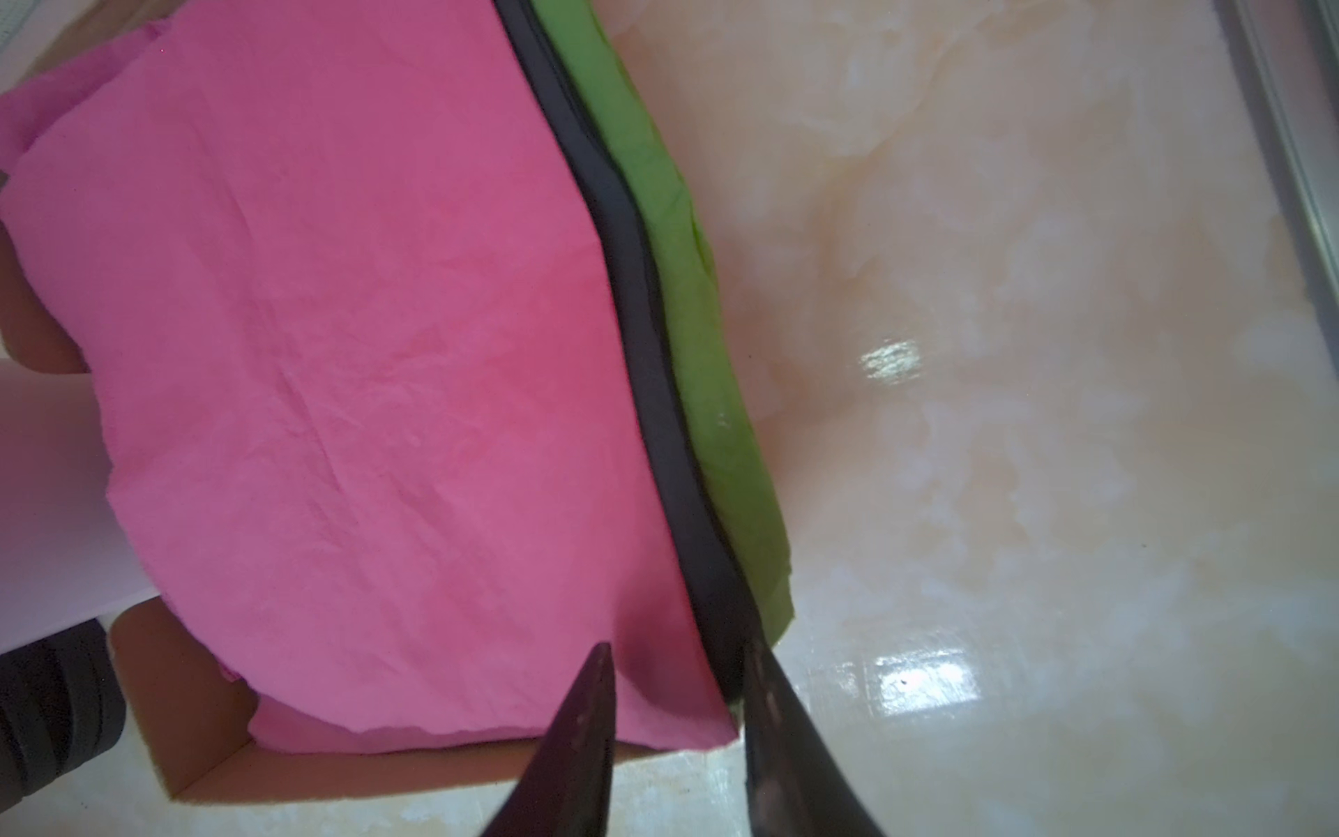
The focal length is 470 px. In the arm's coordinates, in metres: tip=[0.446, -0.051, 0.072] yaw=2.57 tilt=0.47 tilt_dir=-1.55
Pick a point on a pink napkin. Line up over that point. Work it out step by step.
Pink napkin: pixel (295, 216)
Going straight down, the gripper lands at: (675, 671)
Offset right in the picture ≈ -0.100 m
Offset up in the picture ≈ 0.091 m
Picture right, in the arm's axes = (cos(yaw), sin(yaw)) = (cos(2.57), sin(2.57)) = (-0.841, 0.541)
Picture up, in the arm's axes = (-sin(yaw), cos(yaw)) = (-0.541, -0.841)
Move = offset right · picture right + offset up · picture up = -0.100 · (-0.841, 0.541) + 0.091 · (-0.541, -0.841) = (0.035, -0.131) m
Target = tip + move = (0.446, -0.051) + (0.035, -0.131) = (0.481, -0.182) m
Distance to move = √(0.035² + (-0.131)²) = 0.136 m
Lined up to begin with (within 0.02 m)? 0.136 ≥ 0.02, so no
